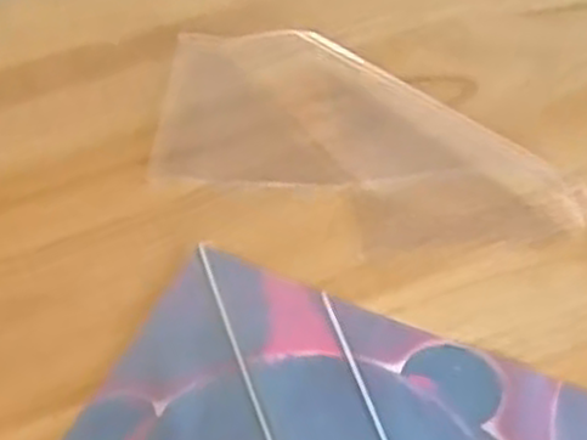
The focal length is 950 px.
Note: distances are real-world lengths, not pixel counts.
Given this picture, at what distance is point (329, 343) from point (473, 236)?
0.113m

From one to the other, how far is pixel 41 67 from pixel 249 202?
0.193 meters

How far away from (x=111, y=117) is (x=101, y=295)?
142mm

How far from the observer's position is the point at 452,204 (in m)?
0.579

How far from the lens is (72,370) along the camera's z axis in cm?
52.6

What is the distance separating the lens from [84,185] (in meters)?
0.601

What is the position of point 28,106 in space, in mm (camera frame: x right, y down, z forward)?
(-178, -77, 649)

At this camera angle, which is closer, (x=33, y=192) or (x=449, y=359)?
(x=449, y=359)

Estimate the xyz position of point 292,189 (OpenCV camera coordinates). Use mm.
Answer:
(-1, -19, 595)

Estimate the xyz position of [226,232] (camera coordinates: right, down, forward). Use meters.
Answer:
(-0.040, 0.008, 0.573)

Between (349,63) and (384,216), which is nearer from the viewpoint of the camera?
(384,216)

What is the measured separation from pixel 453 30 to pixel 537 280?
224 millimetres

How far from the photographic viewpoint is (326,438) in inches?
19.03

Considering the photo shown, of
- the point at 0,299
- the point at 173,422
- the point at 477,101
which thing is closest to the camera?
the point at 173,422

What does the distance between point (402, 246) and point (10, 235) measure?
0.772ft

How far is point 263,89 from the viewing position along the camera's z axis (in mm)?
647

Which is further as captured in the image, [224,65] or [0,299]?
[224,65]

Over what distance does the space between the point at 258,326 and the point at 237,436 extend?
68mm

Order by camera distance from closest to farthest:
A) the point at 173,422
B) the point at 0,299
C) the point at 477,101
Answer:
1. the point at 173,422
2. the point at 0,299
3. the point at 477,101

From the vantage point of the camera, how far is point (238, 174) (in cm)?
60.2

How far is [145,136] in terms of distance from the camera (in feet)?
2.055

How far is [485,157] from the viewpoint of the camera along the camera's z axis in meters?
0.597

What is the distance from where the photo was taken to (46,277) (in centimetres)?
55.8
